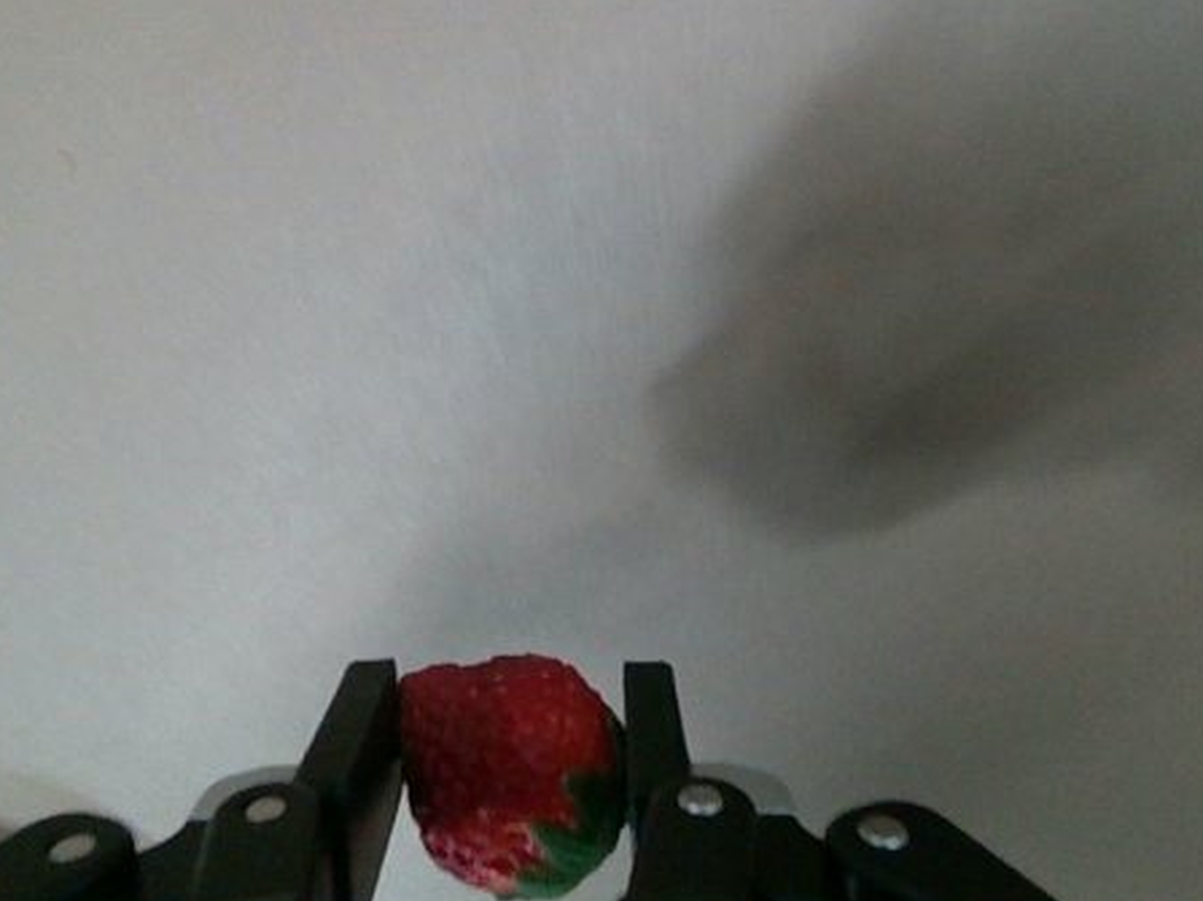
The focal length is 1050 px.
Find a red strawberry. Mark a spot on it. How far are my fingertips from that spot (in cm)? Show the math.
Where the fingertips would meet: at (511, 716), depth ~ 16.4 cm
Red strawberry: at (504, 773), depth ~ 14.0 cm
Forward = object depth - fingertip depth = 14.0 - 16.4 = -2.4 cm
Right of the fingertips ~ 0.1 cm
Down from the fingertips ~ -0.1 cm
Total distance = sqrt(forward**2 + right**2 + down**2) = sqrt((-2.4)**2 + 0.1**2 + (-0.1)**2) = 2.4 cm
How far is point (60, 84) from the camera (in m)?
0.21
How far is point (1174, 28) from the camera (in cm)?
14.1
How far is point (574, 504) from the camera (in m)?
0.21
